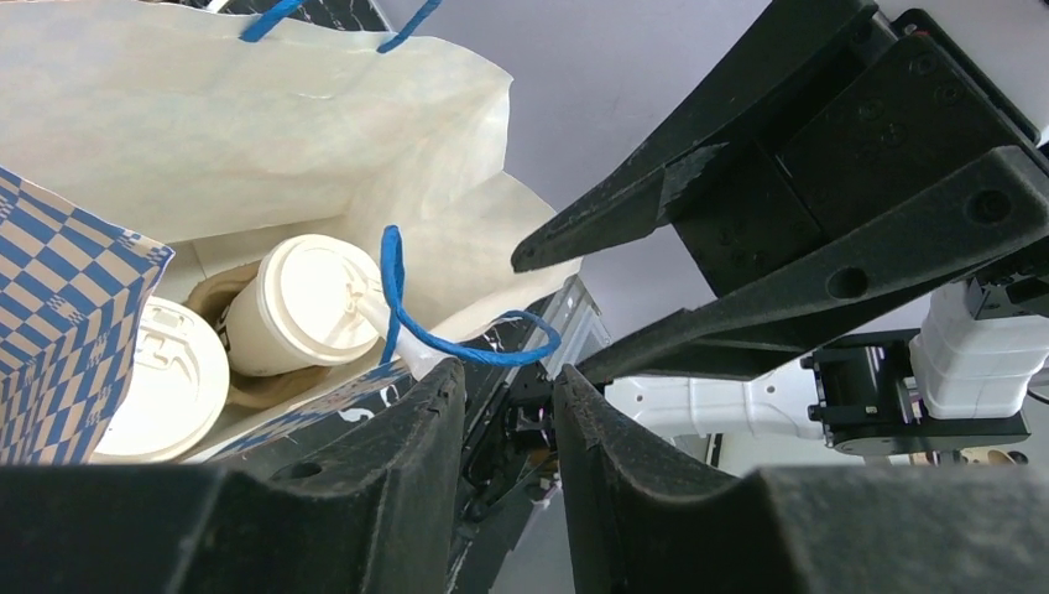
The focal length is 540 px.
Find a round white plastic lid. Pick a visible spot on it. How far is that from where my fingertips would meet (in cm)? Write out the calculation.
Where the fingertips would meet: at (506, 366), depth ≈ 14.9 cm
Round white plastic lid: at (318, 272), depth ≈ 34.5 cm
Ahead = object depth - fingertip depth = 34.5 - 14.9 = 19.6 cm
Right of the fingertips ≈ -12.5 cm
Down from the fingertips ≈ -3.7 cm
Straight-line distance = √(ahead² + right² + down²) = √(19.6² + (-12.5)² + (-3.7)²) = 23.5 cm
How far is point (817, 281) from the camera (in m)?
0.14
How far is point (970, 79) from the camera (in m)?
0.13
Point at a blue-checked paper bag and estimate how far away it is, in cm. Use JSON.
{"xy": [82, 266], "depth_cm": 16.8}
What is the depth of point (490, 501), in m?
0.58
